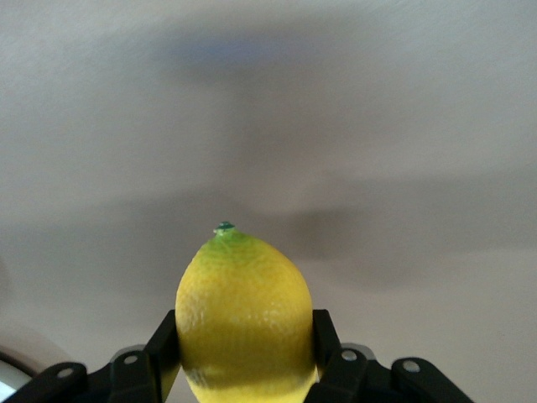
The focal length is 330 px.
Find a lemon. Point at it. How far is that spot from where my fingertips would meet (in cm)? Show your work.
Where the fingertips would meet: at (249, 321), depth ≈ 16.4 cm
Lemon: at (245, 321), depth ≈ 11.4 cm
Forward = object depth − fingertip depth = 11.4 − 16.4 = -5.0 cm
Right of the fingertips ≈ 0.2 cm
Down from the fingertips ≈ -1.8 cm
Total distance = √(forward² + right² + down²) = √((-5.0)² + 0.2² + (-1.8)²) = 5.3 cm
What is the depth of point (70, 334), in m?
0.327
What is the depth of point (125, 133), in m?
0.197
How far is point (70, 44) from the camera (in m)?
0.175
